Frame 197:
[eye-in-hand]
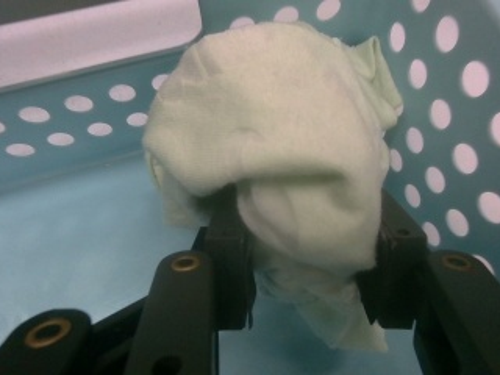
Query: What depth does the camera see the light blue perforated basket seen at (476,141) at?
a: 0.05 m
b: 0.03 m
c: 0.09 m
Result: c
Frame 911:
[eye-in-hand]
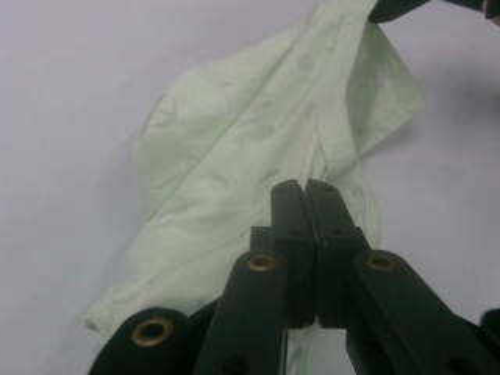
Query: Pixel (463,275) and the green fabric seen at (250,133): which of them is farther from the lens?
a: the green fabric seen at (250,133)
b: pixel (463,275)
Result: b
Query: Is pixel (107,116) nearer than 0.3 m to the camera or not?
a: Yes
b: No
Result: a
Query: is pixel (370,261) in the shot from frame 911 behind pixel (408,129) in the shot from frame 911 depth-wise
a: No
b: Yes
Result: a
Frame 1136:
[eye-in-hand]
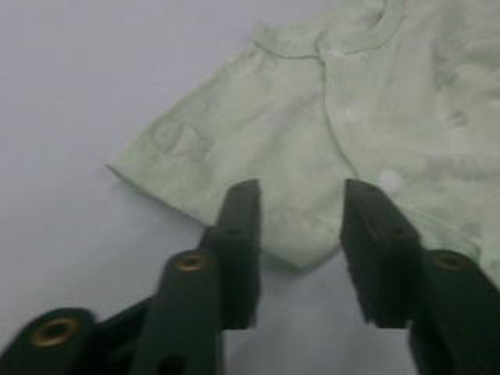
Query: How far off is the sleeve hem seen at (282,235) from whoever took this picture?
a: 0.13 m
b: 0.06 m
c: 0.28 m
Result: a
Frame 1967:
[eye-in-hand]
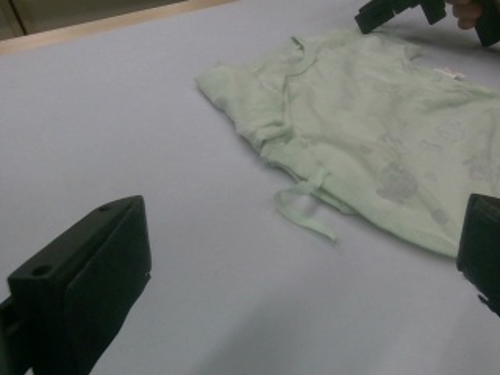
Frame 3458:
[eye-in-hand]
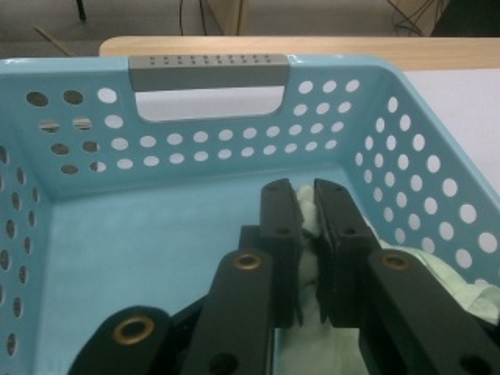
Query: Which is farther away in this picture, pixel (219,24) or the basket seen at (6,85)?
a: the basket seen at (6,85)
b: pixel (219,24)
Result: b
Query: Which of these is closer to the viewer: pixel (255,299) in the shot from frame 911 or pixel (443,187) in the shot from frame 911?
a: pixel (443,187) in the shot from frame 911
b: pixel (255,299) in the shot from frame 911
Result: b
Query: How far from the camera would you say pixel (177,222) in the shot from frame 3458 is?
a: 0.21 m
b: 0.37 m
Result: a
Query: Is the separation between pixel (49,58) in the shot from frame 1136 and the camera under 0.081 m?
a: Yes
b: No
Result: b
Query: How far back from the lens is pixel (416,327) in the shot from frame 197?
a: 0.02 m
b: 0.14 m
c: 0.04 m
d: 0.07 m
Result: d
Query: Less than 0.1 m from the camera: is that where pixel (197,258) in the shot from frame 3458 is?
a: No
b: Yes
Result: a
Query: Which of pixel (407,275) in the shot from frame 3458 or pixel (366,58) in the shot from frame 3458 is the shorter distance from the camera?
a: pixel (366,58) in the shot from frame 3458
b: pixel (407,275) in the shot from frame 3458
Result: b
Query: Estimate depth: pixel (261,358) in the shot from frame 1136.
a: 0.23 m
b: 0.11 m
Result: b
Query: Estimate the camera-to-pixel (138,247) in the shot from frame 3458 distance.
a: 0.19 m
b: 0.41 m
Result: a
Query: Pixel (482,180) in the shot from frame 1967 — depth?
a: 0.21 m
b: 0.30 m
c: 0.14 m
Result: a
